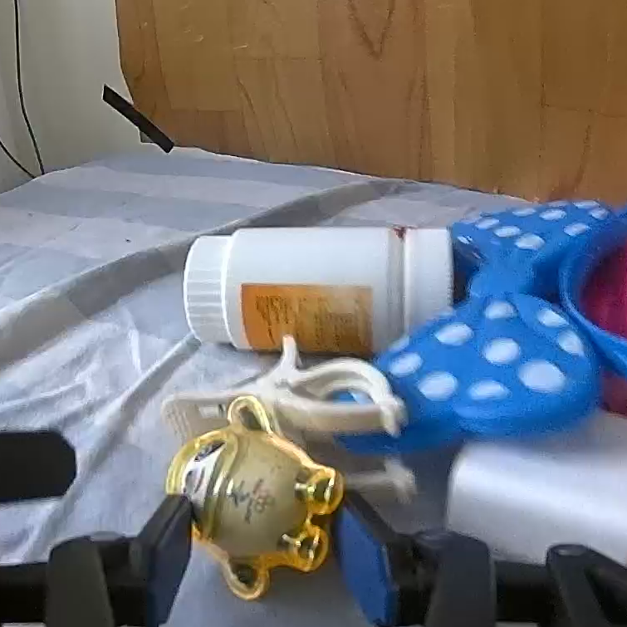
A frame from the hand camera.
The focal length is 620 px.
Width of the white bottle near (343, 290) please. 4.9 cm
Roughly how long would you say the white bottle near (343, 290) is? 10.6 cm
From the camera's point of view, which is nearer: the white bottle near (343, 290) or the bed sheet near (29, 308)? The white bottle
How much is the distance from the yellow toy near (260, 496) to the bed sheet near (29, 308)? 21.9 cm
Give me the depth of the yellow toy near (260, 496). 13.2 cm
